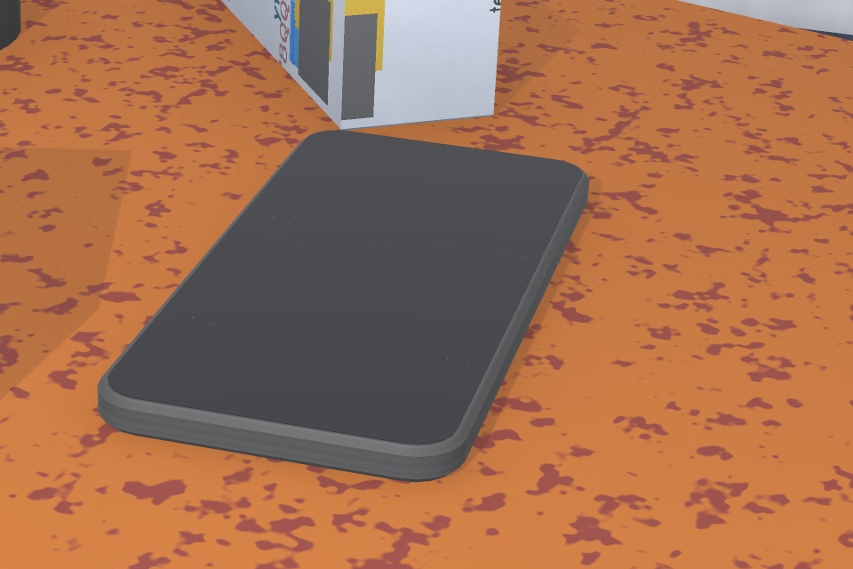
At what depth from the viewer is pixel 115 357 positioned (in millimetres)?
455

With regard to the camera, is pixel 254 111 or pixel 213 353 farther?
pixel 254 111

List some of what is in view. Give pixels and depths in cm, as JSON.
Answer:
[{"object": "phone", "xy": [354, 308], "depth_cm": 46.3}]

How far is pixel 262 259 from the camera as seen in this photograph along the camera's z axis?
0.48 metres

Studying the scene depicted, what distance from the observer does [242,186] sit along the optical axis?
1.776 ft

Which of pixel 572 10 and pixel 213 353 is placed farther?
pixel 572 10

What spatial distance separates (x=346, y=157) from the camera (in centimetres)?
54.0

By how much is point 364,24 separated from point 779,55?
151 mm

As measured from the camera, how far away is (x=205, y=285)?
469 millimetres

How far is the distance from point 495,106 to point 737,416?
7.13 inches

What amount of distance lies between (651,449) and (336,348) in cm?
6.9

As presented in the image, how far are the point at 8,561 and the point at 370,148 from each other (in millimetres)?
194

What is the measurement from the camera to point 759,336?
0.48 m

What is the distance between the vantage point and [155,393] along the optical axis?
424 millimetres

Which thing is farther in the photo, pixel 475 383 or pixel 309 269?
pixel 309 269

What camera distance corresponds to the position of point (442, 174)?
1.750 feet

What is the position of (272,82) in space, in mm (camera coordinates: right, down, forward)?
(-44, -58, 611)

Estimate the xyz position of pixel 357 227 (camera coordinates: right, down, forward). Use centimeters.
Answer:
(-1.6, -1.3, 50.2)
